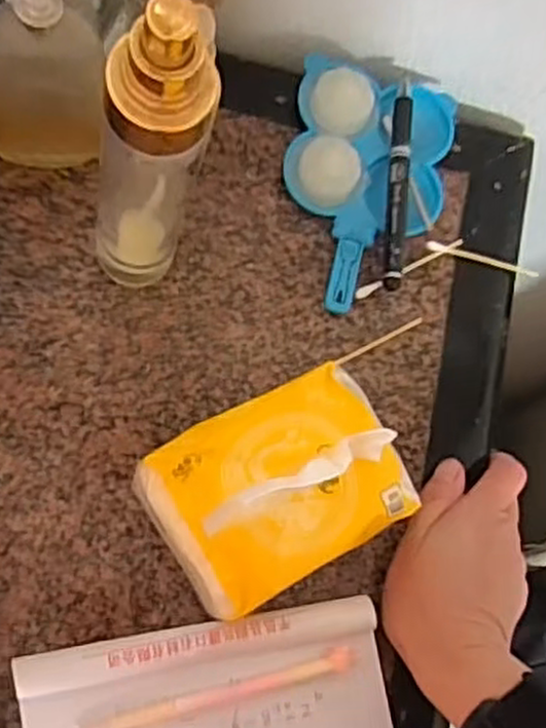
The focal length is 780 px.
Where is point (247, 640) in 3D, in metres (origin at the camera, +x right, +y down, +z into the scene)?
(-0.013, 0.140, 0.375)

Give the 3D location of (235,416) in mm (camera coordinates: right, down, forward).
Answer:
(-19, 27, 384)

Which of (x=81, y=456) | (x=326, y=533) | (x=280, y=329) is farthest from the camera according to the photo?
(x=280, y=329)

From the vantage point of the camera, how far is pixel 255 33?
19.96 inches

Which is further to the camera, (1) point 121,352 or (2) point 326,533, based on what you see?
(1) point 121,352

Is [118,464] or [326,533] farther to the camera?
[118,464]

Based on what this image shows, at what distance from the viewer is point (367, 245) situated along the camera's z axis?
0.472 metres

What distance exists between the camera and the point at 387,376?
459 millimetres

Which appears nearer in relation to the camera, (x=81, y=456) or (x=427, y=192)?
(x=81, y=456)

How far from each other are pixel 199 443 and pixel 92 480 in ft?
0.235

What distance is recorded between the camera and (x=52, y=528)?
0.389m

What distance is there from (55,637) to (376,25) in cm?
39.2

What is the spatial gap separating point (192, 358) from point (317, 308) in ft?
0.256

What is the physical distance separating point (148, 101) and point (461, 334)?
0.263 meters

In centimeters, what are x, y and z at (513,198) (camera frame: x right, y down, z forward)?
(14.3, -9.4, 51.9)

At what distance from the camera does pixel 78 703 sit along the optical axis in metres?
0.354

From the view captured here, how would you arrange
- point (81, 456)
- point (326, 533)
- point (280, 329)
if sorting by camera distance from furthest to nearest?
point (280, 329), point (81, 456), point (326, 533)

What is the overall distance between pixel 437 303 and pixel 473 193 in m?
0.073

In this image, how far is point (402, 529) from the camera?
428 mm

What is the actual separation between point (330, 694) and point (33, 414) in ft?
0.711

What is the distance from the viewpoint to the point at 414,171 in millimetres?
488

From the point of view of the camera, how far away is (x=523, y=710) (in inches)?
13.18

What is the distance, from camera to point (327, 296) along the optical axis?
1.515 ft
